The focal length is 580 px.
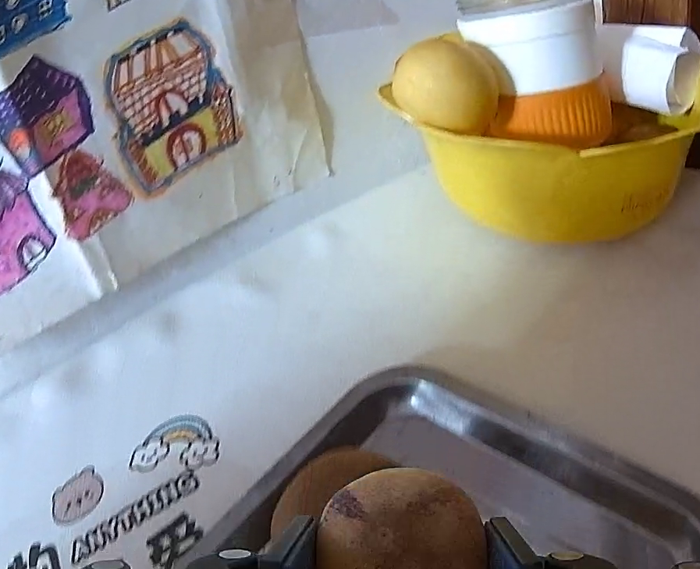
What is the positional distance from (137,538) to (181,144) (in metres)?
0.247

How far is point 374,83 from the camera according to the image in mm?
432

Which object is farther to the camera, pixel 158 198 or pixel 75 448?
pixel 158 198

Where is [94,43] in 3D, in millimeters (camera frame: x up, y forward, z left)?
(155, 317, 158)

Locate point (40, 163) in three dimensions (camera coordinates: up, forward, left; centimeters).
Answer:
(8.4, 32.9, 19.5)

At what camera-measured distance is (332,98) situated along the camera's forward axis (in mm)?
424

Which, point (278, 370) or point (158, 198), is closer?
point (278, 370)

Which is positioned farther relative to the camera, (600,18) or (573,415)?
(600,18)

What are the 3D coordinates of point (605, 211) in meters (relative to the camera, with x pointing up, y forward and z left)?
(0.048, 0.322, -0.149)

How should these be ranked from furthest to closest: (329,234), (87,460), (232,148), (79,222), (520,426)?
1. (329,234)
2. (232,148)
3. (79,222)
4. (87,460)
5. (520,426)

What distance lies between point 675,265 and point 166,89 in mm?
344

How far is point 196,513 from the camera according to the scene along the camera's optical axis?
28.2 cm

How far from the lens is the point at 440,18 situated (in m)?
0.422

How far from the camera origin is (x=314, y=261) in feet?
1.372

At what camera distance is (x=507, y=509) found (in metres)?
0.242

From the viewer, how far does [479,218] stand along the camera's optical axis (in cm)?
38.1

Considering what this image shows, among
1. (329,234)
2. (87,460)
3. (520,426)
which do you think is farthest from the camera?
(329,234)

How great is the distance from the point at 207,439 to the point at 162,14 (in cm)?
26.3

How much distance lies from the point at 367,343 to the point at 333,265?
8.3 centimetres

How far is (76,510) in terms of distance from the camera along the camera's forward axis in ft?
0.983

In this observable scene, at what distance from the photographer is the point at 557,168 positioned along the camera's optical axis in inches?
11.65

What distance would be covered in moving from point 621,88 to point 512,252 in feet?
0.439

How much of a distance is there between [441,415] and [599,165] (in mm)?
159
